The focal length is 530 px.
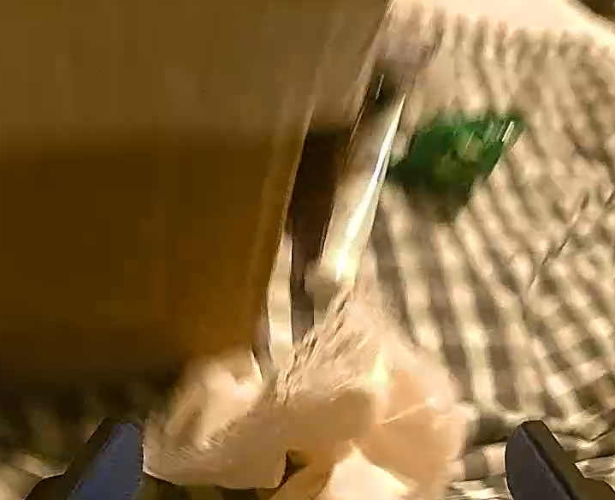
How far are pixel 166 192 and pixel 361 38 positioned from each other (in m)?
0.051

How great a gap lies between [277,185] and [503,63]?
32.3 centimetres

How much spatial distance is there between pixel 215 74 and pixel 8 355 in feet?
0.301

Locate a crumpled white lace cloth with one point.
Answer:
(335,452)

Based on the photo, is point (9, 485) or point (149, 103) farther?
point (9, 485)

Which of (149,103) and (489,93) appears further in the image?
(489,93)

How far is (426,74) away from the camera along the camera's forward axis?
11.93 inches

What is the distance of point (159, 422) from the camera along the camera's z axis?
0.140 metres

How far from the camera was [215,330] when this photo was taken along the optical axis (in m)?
0.141

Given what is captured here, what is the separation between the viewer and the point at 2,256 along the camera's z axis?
100mm

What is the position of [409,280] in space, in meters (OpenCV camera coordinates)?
(0.044, 0.013, 0.224)

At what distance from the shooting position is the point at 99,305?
0.391ft

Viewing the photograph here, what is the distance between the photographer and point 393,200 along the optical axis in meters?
0.259

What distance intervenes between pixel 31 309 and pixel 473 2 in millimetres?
475

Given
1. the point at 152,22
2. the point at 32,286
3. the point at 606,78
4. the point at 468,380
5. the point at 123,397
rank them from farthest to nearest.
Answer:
the point at 606,78 → the point at 468,380 → the point at 123,397 → the point at 32,286 → the point at 152,22

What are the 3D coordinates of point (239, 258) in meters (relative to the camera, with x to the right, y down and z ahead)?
(-0.017, 0.002, 0.127)

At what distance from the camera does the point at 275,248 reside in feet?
0.435

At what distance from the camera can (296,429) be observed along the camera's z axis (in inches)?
4.49
